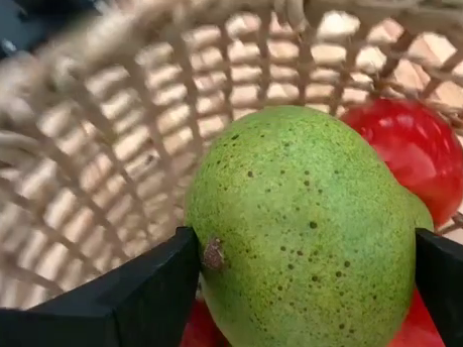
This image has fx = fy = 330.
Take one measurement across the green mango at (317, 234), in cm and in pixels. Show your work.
Physical span ~ 6.5 cm
Edges: (197, 234), (415, 234)
Apparent span = 415 - 197 = 218 px
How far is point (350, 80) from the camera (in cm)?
18.9
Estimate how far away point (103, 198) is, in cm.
21.0
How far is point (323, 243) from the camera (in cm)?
8.5
